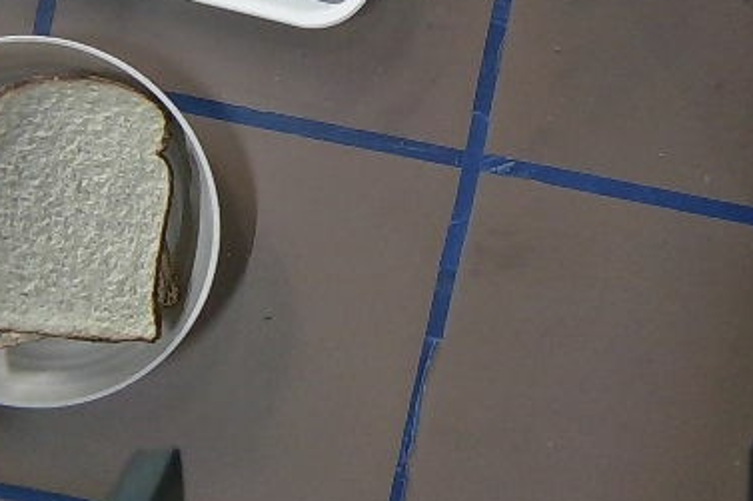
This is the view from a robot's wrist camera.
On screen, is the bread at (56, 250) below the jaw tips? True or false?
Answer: False
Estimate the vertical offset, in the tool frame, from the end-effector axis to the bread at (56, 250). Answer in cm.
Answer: 3.5 cm down
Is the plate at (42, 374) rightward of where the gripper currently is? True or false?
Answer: False
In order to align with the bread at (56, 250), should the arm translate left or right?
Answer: Left
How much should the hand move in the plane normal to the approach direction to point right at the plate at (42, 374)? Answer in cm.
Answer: 20.8 cm left / 11.1 cm down
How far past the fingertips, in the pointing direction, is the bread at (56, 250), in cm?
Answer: 32.2 cm
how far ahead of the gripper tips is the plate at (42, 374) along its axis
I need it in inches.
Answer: 13.6 in
